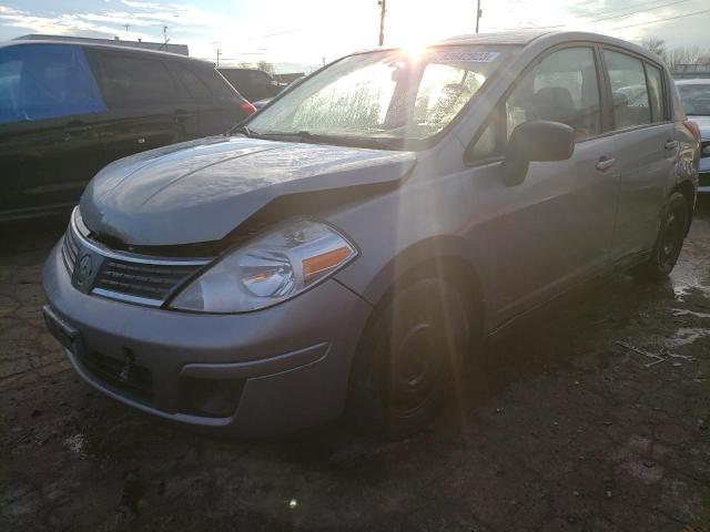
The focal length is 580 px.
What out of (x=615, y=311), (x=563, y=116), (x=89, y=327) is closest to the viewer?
(x=89, y=327)

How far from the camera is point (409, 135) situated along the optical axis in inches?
99.9

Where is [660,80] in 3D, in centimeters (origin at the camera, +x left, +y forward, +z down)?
(-217, 411, -132)

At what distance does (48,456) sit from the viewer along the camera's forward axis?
2324 mm

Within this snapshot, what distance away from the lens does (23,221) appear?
15.7ft

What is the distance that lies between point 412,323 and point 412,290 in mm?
136

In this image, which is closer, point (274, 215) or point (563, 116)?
point (274, 215)

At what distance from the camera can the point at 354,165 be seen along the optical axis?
2203 millimetres

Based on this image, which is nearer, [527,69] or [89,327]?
[89,327]

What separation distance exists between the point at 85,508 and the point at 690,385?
9.23ft

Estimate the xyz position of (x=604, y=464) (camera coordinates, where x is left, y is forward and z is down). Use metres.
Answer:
(-0.98, 2.29, 0.79)

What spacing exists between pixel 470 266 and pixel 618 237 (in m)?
1.53

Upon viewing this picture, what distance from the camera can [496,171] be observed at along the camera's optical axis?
2.54m

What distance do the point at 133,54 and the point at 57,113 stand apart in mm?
996

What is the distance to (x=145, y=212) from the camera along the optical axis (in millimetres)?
2074

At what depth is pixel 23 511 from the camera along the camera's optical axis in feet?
6.63

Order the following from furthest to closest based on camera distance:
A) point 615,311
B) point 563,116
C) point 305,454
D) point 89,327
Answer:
point 615,311
point 563,116
point 305,454
point 89,327

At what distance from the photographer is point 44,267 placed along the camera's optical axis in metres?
2.60

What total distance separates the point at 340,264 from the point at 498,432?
1133 mm

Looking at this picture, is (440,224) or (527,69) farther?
(527,69)

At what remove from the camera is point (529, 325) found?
132 inches

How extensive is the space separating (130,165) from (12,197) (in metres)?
2.67

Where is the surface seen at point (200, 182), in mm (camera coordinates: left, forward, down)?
(582, 2178, -315)
